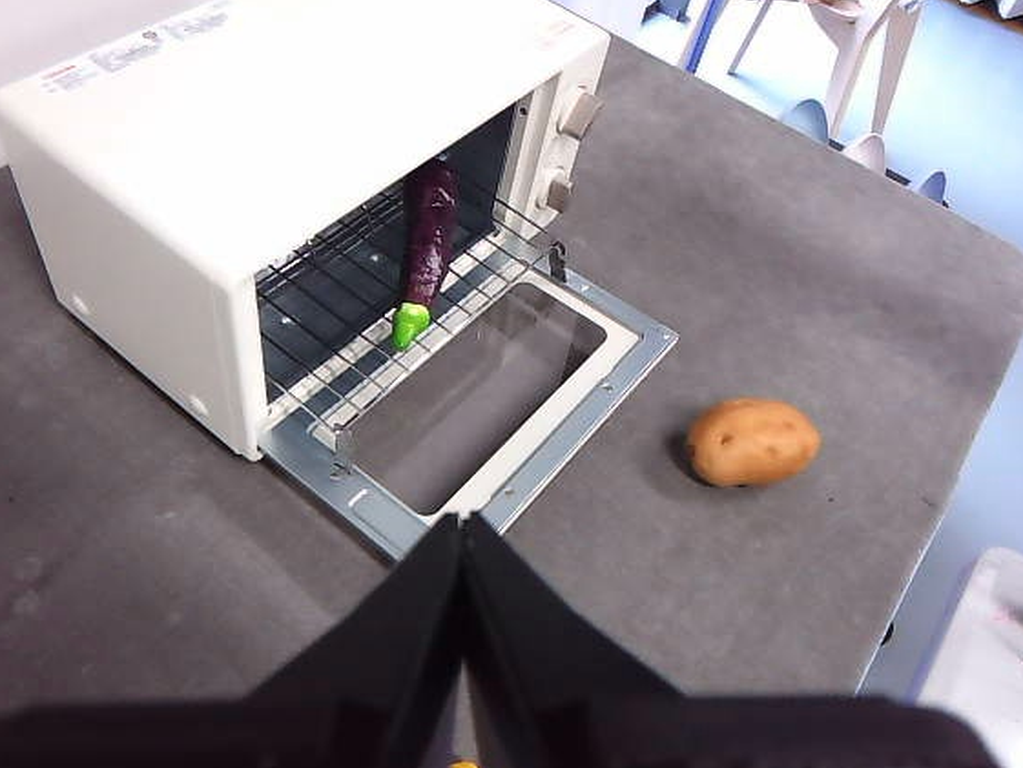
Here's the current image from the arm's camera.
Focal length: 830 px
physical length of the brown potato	9.4 cm
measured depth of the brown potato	58.3 cm
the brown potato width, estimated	6.3 cm
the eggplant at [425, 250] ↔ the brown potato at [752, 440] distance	26.4 cm
